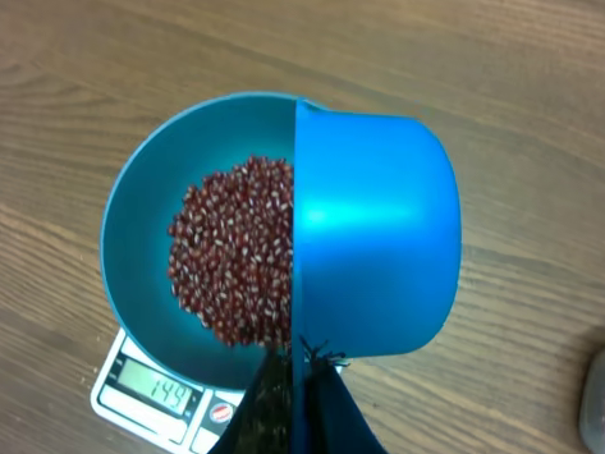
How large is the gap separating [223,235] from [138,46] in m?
0.226

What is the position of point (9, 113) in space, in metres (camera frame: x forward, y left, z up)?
(0.366, 0.258, 0.101)

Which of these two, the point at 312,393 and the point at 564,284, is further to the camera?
the point at 564,284

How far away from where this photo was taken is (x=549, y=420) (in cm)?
29.4

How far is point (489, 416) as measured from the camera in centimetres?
29.6

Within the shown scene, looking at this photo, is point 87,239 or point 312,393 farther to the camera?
point 87,239

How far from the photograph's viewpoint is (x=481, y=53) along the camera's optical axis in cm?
37.1

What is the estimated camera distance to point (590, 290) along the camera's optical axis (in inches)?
12.44

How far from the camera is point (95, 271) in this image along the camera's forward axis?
32.9 cm

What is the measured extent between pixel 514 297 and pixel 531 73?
0.662 feet

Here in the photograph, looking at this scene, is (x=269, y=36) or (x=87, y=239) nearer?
(x=87, y=239)

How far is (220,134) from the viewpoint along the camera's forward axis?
0.893 feet

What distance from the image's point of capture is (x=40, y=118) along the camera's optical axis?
0.364 metres

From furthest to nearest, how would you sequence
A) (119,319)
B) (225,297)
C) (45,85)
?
(45,85) → (225,297) → (119,319)

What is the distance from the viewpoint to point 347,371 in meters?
0.306

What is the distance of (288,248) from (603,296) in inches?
9.79

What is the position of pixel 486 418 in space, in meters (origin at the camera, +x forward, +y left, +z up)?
(0.295, -0.133, -0.138)

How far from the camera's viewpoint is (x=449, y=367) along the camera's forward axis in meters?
0.305

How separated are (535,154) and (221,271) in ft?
0.903

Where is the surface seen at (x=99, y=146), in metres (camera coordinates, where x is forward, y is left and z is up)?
(0.357, 0.174, 0.069)

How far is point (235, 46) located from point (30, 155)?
203mm

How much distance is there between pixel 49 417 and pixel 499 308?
1.128ft

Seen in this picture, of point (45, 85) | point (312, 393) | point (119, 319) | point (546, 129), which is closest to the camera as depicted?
point (312, 393)
